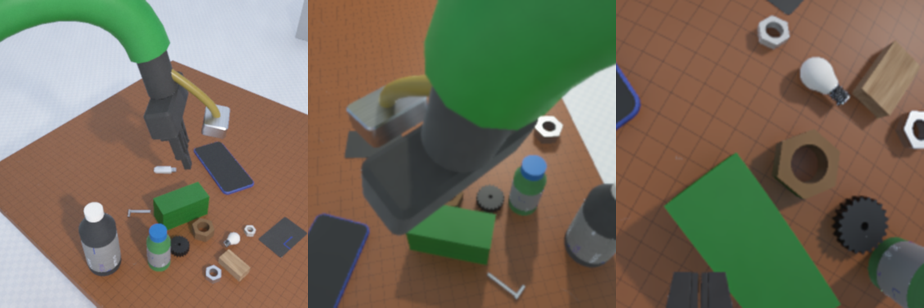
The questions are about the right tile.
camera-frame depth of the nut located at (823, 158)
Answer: 0.217 metres
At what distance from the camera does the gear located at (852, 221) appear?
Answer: 0.218 metres
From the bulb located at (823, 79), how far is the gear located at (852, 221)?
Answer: 0.094 metres
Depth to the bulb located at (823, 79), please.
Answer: 0.211 metres
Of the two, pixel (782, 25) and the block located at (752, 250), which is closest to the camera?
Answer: the block located at (752, 250)
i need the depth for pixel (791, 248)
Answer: 0.167 metres
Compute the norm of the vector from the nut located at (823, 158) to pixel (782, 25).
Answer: 0.094 metres
